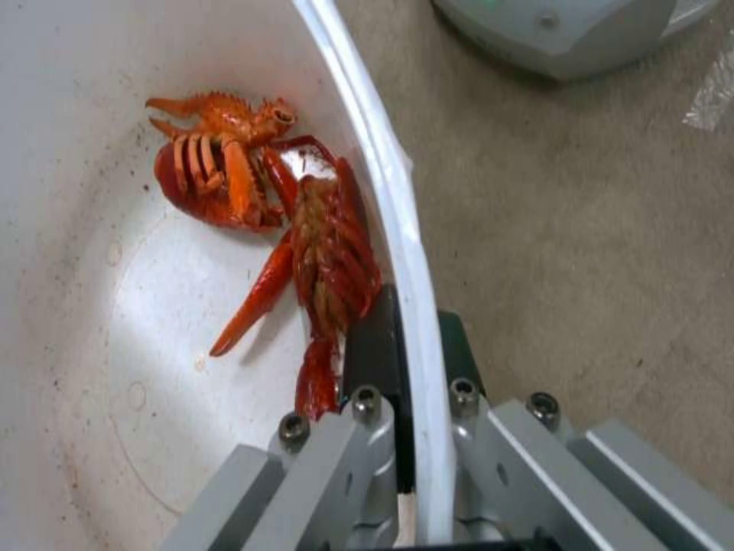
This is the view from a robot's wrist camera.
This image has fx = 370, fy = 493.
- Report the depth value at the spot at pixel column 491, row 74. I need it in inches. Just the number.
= 28.1
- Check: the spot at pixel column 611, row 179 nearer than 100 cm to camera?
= yes
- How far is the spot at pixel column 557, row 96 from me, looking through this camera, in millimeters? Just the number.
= 673
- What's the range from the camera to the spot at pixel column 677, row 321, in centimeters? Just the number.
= 60.5
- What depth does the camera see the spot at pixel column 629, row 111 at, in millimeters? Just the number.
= 633
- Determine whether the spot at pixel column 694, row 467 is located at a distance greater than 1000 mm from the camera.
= no
